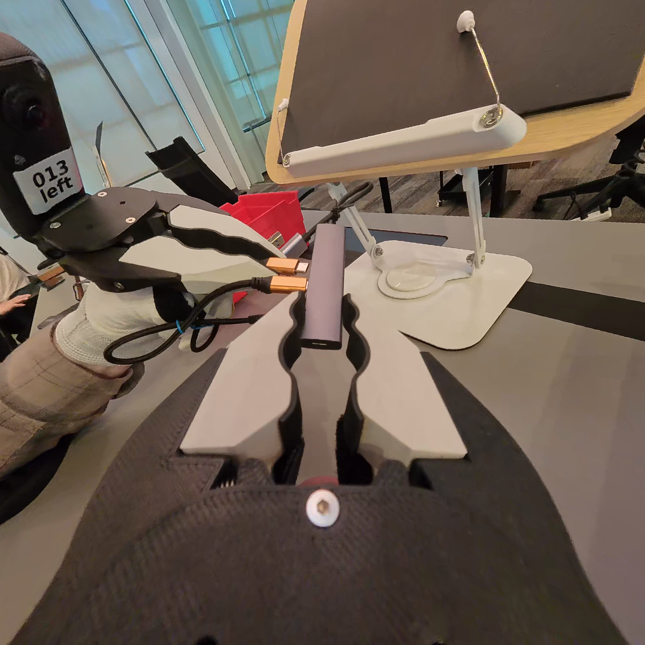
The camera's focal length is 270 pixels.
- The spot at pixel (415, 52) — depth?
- ~21.4 cm
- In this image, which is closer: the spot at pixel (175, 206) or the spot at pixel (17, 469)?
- The spot at pixel (175, 206)
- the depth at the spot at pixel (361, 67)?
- ~24.7 cm
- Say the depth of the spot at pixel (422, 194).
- ~233.3 cm
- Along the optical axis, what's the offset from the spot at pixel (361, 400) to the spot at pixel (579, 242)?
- ~23.8 cm
